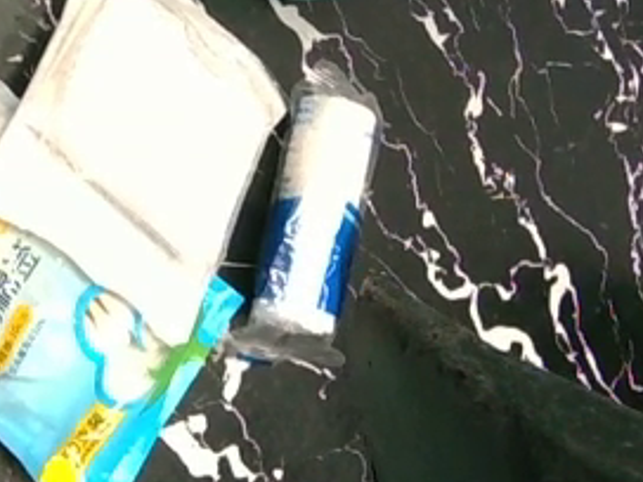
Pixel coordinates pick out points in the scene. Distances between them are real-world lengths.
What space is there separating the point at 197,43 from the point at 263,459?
0.156 m

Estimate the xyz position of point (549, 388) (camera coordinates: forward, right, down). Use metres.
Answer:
(0.104, 0.023, 0.015)

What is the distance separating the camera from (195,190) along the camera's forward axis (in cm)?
30.0

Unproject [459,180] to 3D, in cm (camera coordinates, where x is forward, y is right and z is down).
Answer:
(41.5, 5.7, -2.6)

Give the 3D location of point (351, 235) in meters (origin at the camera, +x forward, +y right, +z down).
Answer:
(0.336, 0.009, -0.002)

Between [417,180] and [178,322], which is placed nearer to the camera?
[178,322]

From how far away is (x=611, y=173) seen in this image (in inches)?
19.05

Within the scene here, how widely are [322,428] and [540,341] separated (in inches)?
5.15

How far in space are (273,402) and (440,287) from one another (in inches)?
3.80

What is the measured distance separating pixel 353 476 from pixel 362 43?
0.171 m

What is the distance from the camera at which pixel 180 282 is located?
0.984ft

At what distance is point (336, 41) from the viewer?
1.202ft

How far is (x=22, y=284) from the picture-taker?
264 mm

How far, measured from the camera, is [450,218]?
412mm

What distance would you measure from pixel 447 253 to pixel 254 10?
13.8 centimetres

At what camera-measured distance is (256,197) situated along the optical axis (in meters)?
0.343

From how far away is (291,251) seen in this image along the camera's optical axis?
32.5 centimetres

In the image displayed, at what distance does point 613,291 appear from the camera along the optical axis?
489mm

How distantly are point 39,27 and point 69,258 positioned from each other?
3.00 inches
